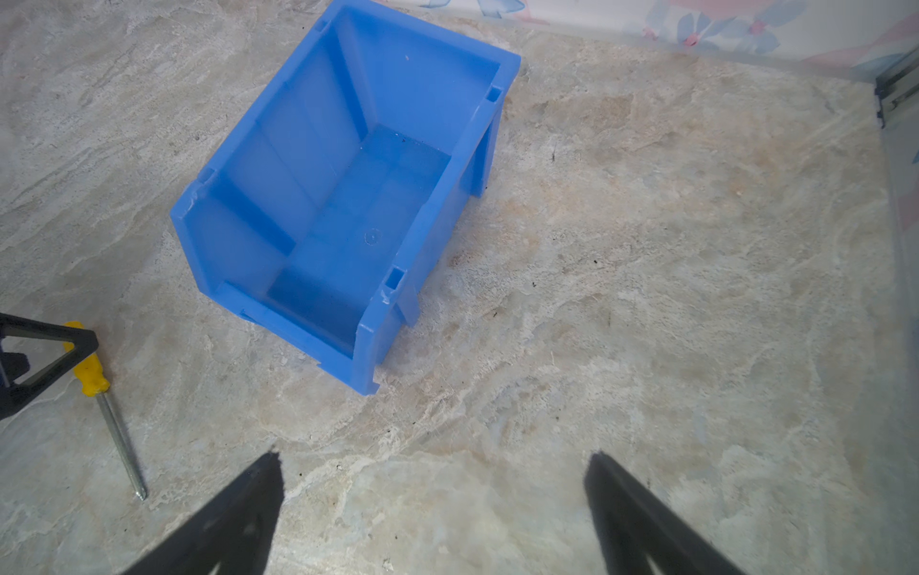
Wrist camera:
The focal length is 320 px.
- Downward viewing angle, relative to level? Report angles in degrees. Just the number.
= 73
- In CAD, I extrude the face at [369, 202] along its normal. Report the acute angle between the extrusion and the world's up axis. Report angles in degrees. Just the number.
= 1
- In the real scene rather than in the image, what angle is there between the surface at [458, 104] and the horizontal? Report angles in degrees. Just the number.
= 86
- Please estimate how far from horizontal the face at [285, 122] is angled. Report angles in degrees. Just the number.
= 89
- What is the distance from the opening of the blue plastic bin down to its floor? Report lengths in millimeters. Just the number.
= 110
